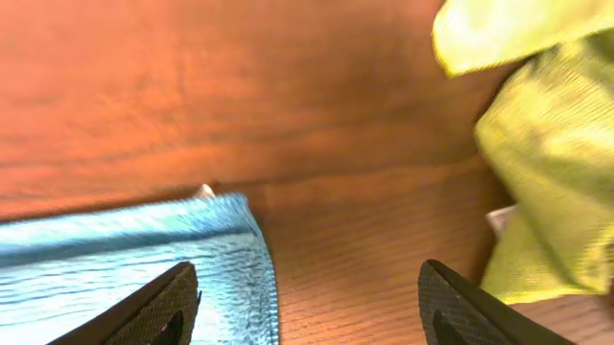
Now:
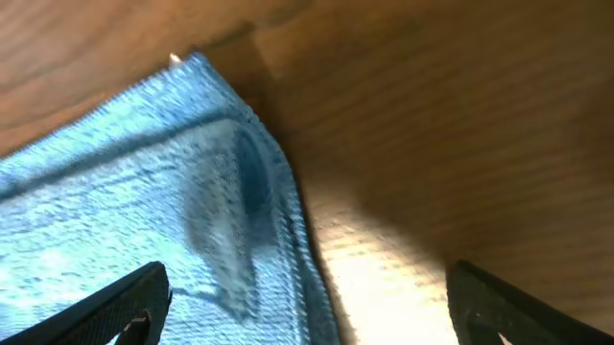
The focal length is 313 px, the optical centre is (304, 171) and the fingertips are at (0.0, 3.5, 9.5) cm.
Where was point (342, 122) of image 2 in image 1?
[310, 250]
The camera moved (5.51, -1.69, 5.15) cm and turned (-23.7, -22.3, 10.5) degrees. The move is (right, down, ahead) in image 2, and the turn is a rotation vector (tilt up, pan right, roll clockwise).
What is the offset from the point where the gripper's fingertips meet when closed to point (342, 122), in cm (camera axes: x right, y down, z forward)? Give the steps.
Match in image 1: (310, 250)
Lens distortion: small
With the camera's turn undone = (310, 250) rotated by (23.7, 22.3, -10.5) degrees = (443, 104)
Disparity in x = 443 - 342 = 101 px
Pixels from centre = 443 - 304 = 139 px
Depth = (focal length · move right - pixels from centre · move ahead) / disparity = (313 · 5.51 - 139 · 5.15) / 101 = (1724.63 - 715.85) / 101 = 1008.78 / 101 = 10.0 cm
Right of the camera = (x - centre x) · depth / focal length = (342 - 304) · 10.0 / 313 = 1.2 cm
Down from the camera = (y - centre y) · depth / focal length = (122 - 171) · 10.0 / 313 = -1.6 cm
Offset = (right, down, depth) - fingertips = (1.2, -1.6, 10.0) - (0.0, 3.5, 9.5) = (1.2, -5.1, 0.5) cm
Between the fingers? no
